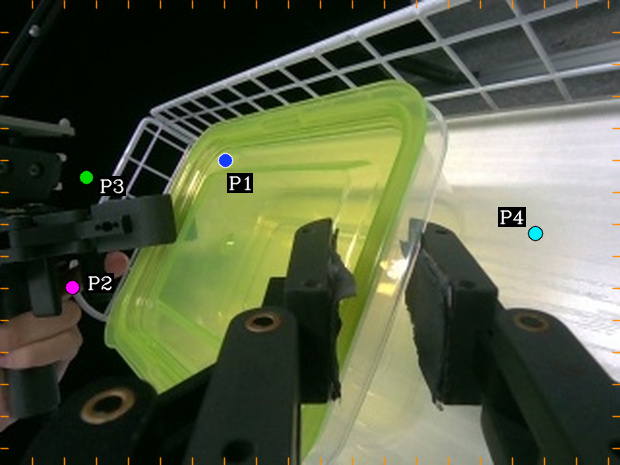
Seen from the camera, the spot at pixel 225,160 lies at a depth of 20 centimetres.
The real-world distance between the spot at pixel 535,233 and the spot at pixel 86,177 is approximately 109 centimetres.
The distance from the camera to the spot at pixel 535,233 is 12 centimetres.
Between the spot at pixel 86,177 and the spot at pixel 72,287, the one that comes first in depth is the spot at pixel 72,287.
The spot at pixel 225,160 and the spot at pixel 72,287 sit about 12 centimetres from each other.
